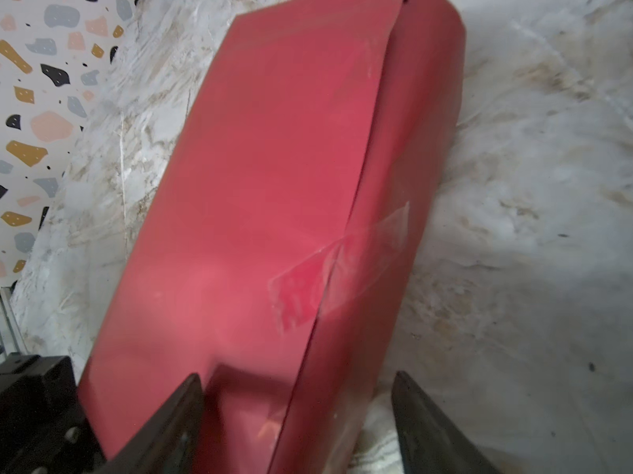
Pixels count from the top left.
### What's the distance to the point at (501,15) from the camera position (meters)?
Maybe 0.162 m.

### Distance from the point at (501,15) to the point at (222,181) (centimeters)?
About 18.5 cm apart.

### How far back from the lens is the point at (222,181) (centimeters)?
Looks like 11.9 cm.

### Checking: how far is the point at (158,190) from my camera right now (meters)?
Maybe 0.142 m.

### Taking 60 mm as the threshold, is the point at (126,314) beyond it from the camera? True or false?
true

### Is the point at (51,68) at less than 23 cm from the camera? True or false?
false

